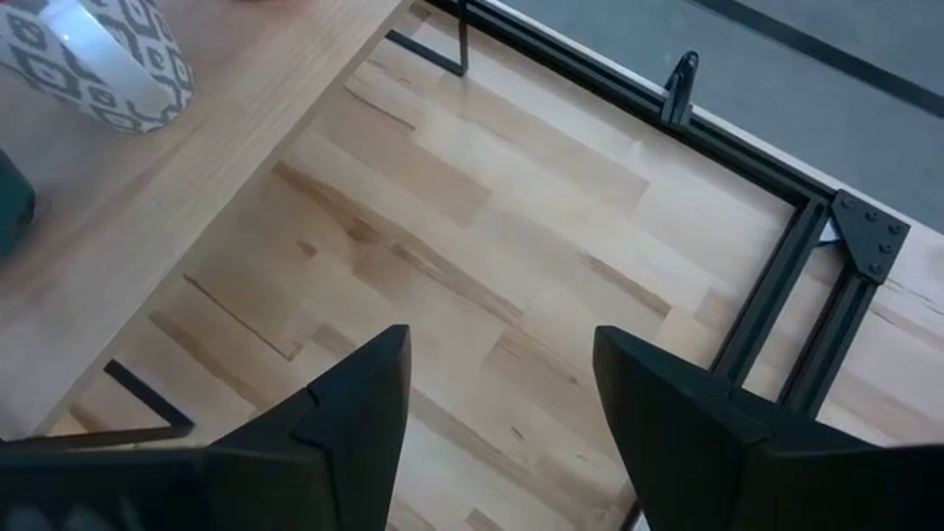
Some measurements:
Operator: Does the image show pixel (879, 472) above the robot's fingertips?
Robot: no
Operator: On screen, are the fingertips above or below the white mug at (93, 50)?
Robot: below
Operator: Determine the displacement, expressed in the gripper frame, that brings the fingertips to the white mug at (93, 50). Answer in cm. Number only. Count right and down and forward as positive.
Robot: [-17.2, -7.1, 12.6]
